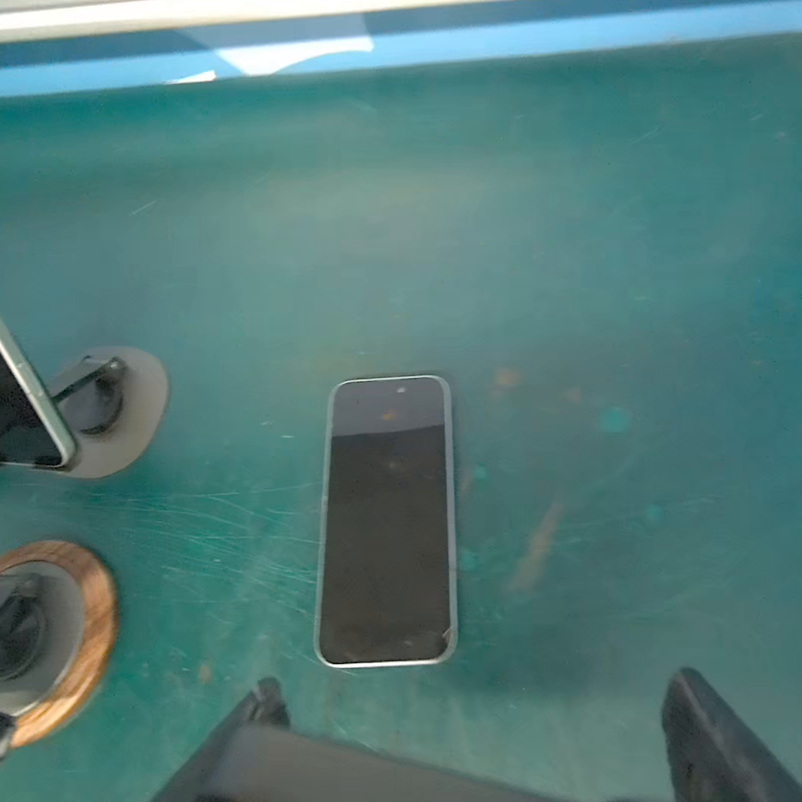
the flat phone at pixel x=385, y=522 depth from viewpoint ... 28 centimetres
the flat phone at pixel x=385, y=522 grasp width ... 7 centimetres
